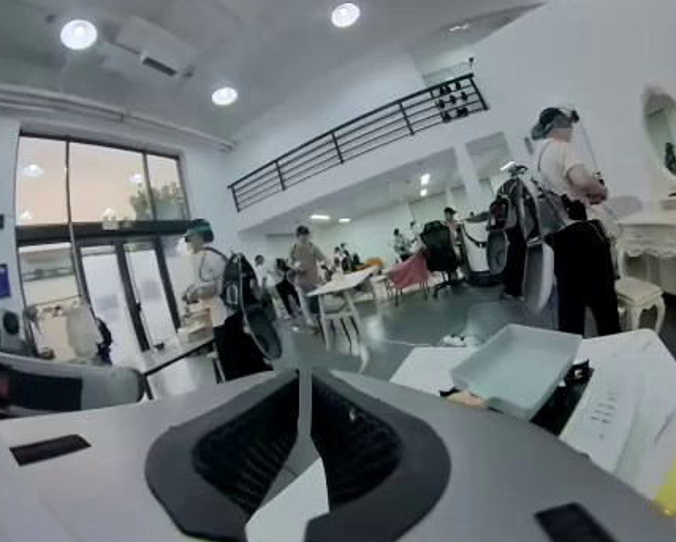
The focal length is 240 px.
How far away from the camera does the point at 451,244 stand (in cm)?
374.6

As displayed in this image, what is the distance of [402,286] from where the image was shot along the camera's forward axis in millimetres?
3783

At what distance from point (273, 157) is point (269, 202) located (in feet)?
3.453

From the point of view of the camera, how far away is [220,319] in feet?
5.817

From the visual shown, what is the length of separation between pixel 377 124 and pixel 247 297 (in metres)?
4.203

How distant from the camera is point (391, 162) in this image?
13.935ft

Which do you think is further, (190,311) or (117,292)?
(190,311)

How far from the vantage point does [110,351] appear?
8.304 ft

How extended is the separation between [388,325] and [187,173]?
199.47 inches

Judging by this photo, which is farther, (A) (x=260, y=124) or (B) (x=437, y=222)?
(A) (x=260, y=124)

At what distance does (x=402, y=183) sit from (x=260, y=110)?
12.394 ft

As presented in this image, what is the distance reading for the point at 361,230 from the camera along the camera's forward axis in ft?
24.761

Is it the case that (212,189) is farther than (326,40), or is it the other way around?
(212,189)

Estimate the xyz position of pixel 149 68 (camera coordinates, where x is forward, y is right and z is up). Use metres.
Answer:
(2.565, -3.159, 3.568)

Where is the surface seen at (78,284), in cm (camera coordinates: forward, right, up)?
(241.5, -394.8, -27.8)

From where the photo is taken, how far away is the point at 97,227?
9.073ft

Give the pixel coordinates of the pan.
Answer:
(527,366)

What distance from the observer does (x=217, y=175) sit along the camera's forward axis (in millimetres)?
5191
